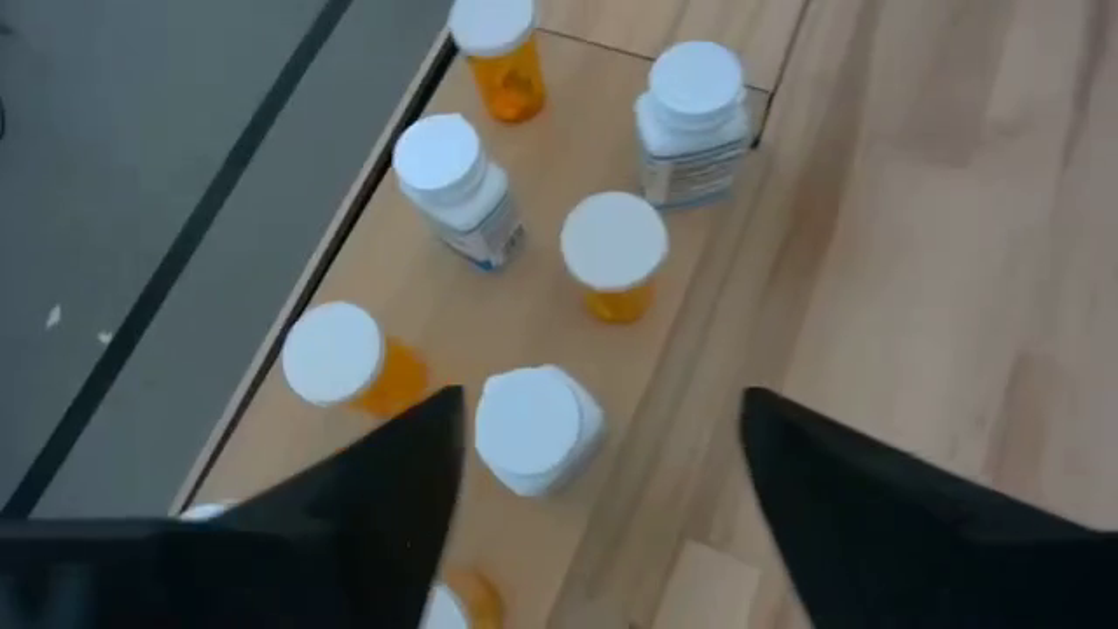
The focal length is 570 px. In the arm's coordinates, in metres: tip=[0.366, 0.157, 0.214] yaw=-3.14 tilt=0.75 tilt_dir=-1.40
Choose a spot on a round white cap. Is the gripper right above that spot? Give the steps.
Round white cap: at (530, 413)
Spot straight below the gripper: (645, 504)
Offset right in the image ≈ -0.036 m
Offset up in the image ≈ 0.022 m
Image right, in the arm's axes = (cos(yaw), sin(yaw)) = (cos(-3.14), sin(-3.14)) = (-1.000, -0.002)
Image up, in the arm's axes = (-sin(yaw), cos(yaw)) = (0.002, -1.000)
Move = offset right × image right + offset up × image up = -0.036 × (-1.000, -0.002) + 0.022 × (0.002, -1.000) = (0.036, -0.022) m
Goal = tip + move = (0.366, 0.157) + (0.036, -0.022) = (0.402, 0.135) m
Distance to move = √(0.036² + (-0.022)²) = 0.042 m
Lined up (within 0.02 m)? 0.042 ≥ 0.02, so no
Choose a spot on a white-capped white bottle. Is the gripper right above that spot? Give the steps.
White-capped white bottle: at (692, 114)
Spot straight below the gripper: (645, 504)
Offset right in the image ≈ 0.031 m
Offset up in the image ≈ 0.145 m
Image right, in the arm's axes = (cos(yaw), sin(yaw)) = (cos(-3.14), sin(-3.14)) = (-1.000, -0.002)
Image up, in the arm's axes = (-sin(yaw), cos(yaw)) = (0.002, -1.000)
Move = offset right × image right + offset up × image up = 0.031 × (-1.000, -0.002) + 0.145 × (0.002, -1.000) = (-0.031, -0.145) m
Goal = tip + move = (0.366, 0.157) + (-0.031, -0.145) = (0.335, 0.012) m
Distance to move = √((-0.031)² + (-0.145)²) = 0.148 m
Lined up (within 0.02 m)? 0.148 ≥ 0.02, so no
